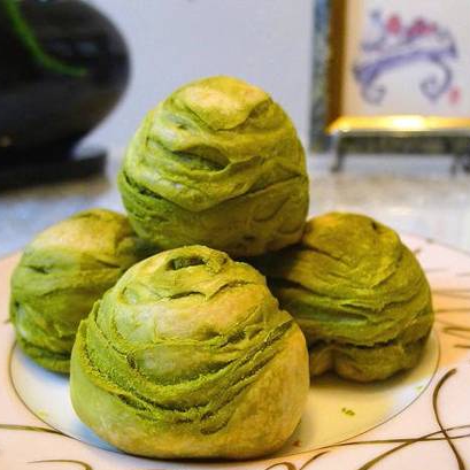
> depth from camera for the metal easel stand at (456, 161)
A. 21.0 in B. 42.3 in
A
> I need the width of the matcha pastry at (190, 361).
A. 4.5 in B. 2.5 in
B
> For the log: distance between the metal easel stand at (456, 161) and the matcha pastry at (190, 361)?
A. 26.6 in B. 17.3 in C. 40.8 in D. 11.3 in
D
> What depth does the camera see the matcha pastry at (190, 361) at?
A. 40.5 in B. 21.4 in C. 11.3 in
C
